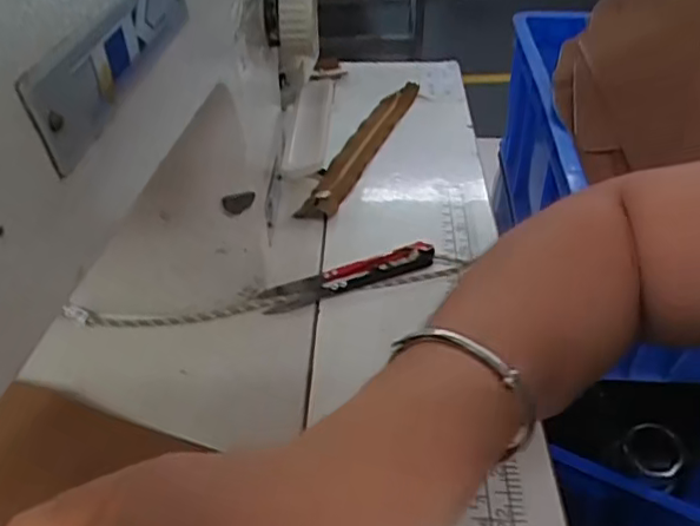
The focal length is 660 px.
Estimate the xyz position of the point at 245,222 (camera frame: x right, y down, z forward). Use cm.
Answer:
(-5.4, -2.1, 34.7)

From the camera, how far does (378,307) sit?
0.380 m

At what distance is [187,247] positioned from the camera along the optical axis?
34.1cm

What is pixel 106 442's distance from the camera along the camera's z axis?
12.10 inches

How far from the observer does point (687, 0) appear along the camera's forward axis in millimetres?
560

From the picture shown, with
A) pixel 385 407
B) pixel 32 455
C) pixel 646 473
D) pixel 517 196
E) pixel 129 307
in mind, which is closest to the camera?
pixel 385 407

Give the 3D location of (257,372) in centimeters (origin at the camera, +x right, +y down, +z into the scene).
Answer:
(-4.8, 5.6, 34.4)

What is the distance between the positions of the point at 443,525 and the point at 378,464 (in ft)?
0.097

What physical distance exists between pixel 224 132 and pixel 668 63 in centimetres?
47.6

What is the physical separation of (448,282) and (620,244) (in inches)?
4.20

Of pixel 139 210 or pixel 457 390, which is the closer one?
pixel 457 390

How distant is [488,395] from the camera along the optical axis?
24.6 cm

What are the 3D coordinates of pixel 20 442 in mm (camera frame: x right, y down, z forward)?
(-149, 81, 300)

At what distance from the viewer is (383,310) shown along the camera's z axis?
14.92 inches

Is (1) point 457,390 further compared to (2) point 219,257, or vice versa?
(2) point 219,257

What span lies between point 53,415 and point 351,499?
164 mm

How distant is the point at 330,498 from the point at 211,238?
6.47 inches

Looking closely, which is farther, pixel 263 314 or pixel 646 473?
pixel 646 473

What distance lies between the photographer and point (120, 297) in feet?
1.185

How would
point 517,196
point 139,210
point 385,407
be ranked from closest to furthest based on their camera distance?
point 385,407 < point 139,210 < point 517,196

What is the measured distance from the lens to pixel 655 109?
2.167 feet

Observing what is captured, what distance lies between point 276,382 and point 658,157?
575mm

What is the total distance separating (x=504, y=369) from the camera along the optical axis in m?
0.250
